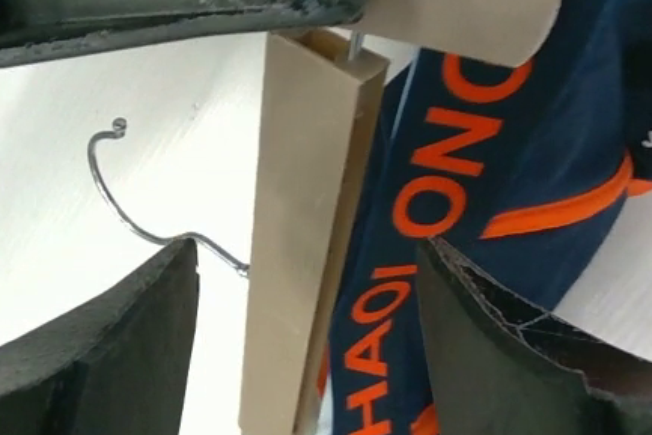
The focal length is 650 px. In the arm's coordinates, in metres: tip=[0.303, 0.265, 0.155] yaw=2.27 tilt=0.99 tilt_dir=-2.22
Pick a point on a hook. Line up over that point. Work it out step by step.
Hook: at (116, 130)
Where the gripper would land: (325, 247)
Offset right in the image ≈ -0.155 m
Offset up in the image ≈ 0.055 m
Image right, in the arm's axes = (cos(yaw), sin(yaw)) = (cos(2.27), sin(2.27)) = (-0.644, 0.765)
Image up, in the arm's axes = (-sin(yaw), cos(yaw)) = (-0.765, -0.644)
Move = offset right × image right + offset up × image up = -0.155 × (-0.644, 0.765) + 0.055 × (-0.765, -0.644) = (0.058, -0.154) m
Goal = tip + move = (0.303, 0.265) + (0.058, -0.154) = (0.361, 0.111) m
Distance to move = √(0.058² + (-0.154)²) = 0.165 m
Lined up before moving (within 0.02 m)? 0.165 ≥ 0.02, so no
